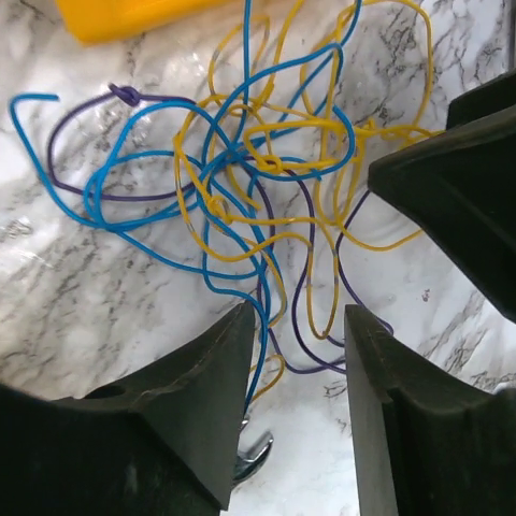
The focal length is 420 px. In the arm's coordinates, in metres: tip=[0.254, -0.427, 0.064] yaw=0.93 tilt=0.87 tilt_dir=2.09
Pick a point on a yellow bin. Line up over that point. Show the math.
Yellow bin: pixel (94, 20)
Spot straight below the gripper: (263, 296)
Offset right in the picture: about -0.062 m
Offset up in the picture: about 0.091 m
Picture right, in the arm's axes = (cos(yaw), sin(yaw)) = (cos(0.93), sin(0.93)) = (0.598, 0.802)
Picture up, in the arm's axes = (-sin(yaw), cos(yaw)) = (-0.802, 0.598)
Move = offset right * picture right + offset up * picture up = -0.062 * (0.598, 0.802) + 0.091 * (-0.802, 0.598) = (-0.110, 0.005) m
New position = tip + move = (0.254, -0.427) + (-0.110, 0.005) = (0.144, -0.422) m
Distance to move = sqrt((-0.110)^2 + 0.005^2) = 0.110 m
Lined up before moving (within 0.02 m)? 0.110 >= 0.02, so no
